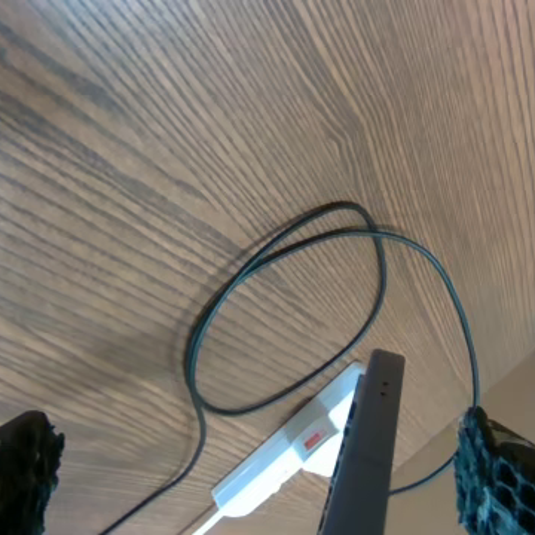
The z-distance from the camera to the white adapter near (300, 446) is 45.7 centimetres.
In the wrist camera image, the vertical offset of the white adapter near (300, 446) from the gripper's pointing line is 28.0 centimetres down.
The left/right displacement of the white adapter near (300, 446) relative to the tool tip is 3.4 centimetres to the right.
